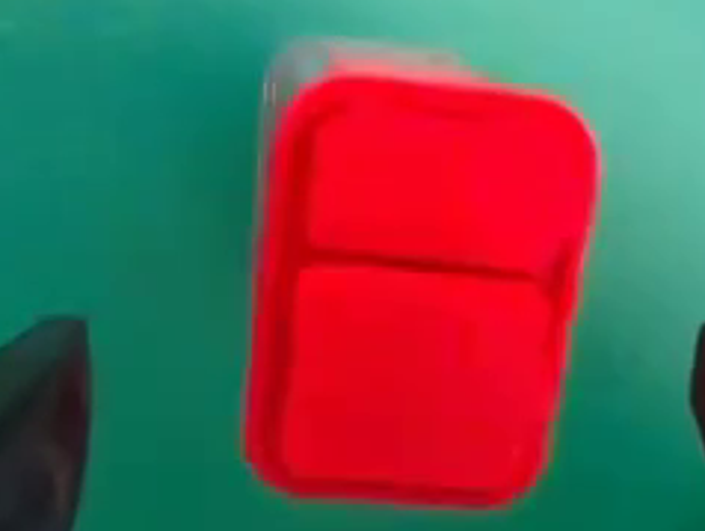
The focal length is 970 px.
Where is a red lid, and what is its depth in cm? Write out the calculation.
Location: (428, 206)
Edge pixels: (396, 498), (440, 82)
Apparent span = √((440 − 396)² + (498 − 82)²) = 418 px
Physical span ≈ 6.3 cm
Depth = focal length × physical span ÷ apparent span = 970 × 6.3 ÷ 418 = 14.6 cm
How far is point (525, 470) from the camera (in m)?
0.15
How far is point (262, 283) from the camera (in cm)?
14.3
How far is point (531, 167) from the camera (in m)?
0.14
